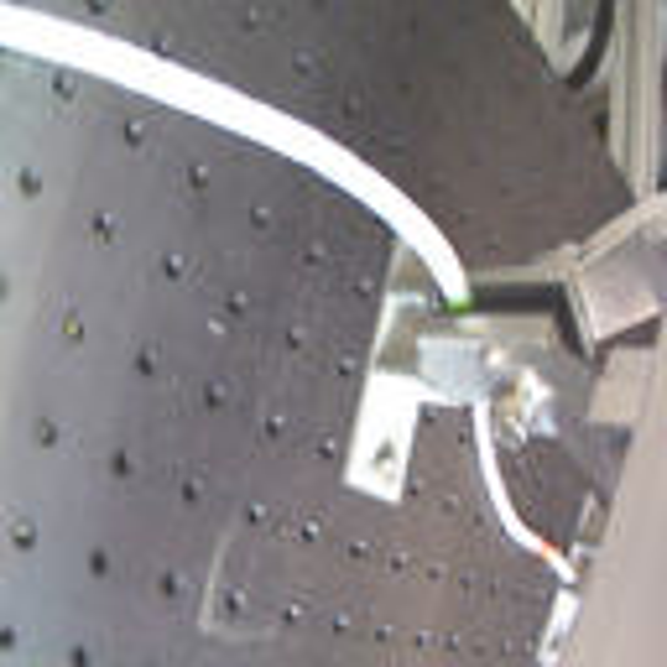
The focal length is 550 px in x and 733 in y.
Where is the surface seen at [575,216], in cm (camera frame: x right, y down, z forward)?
(15.3, -5.7, 32.1)

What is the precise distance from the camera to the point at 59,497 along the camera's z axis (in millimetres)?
150

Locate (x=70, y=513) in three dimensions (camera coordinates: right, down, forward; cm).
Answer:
(-7.8, 4.0, 15.2)

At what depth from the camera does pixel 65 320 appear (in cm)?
15.2

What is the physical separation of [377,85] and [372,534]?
0.14m

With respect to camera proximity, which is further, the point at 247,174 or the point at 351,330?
the point at 351,330

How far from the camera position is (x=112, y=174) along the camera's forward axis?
15.9 cm

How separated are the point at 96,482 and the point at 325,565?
92 mm

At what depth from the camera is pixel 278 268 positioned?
195 millimetres

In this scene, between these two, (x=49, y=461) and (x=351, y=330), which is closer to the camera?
(x=49, y=461)

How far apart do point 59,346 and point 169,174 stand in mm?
54

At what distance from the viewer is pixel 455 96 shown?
253 millimetres

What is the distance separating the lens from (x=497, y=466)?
27.1 centimetres

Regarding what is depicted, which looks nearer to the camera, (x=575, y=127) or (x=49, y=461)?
(x=49, y=461)

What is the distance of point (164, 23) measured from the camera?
0.551 ft

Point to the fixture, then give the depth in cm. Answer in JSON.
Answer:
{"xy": [403, 403], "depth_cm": 22.7}

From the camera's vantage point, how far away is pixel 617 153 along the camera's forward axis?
0.45 m

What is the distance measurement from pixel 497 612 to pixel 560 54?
1.640 ft
